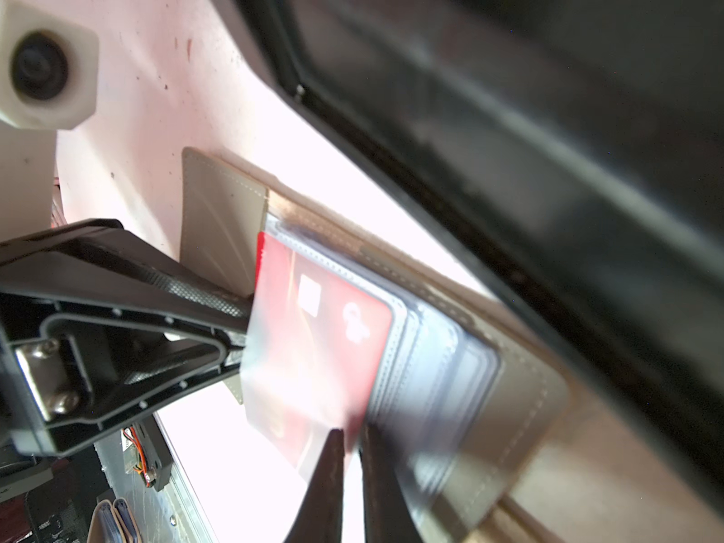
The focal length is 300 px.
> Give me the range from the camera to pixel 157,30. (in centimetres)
~14 centimetres.
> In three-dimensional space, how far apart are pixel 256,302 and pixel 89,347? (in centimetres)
~6 centimetres.
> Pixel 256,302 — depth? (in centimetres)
~11 centimetres.
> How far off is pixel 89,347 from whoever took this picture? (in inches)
~4 inches.
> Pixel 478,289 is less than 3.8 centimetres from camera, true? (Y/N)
N.
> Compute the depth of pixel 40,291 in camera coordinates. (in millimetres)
~89 millimetres.
